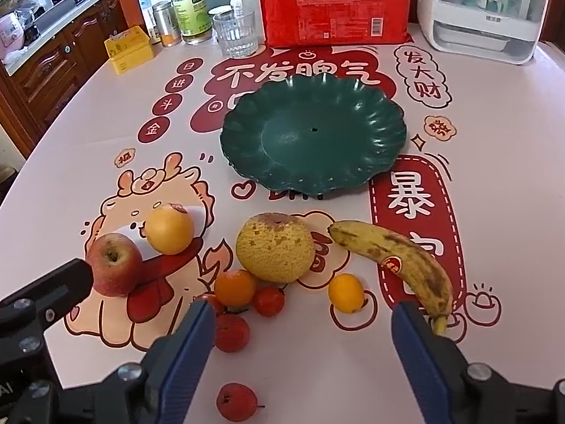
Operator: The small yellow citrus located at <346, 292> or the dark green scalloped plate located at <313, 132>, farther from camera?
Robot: the dark green scalloped plate
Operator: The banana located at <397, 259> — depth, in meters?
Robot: 0.30 m
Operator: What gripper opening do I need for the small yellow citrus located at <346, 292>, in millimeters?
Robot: 32 mm
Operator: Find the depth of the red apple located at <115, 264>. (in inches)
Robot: 11 in
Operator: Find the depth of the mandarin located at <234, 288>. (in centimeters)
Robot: 29 cm
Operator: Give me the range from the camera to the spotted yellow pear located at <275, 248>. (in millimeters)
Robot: 281 mm
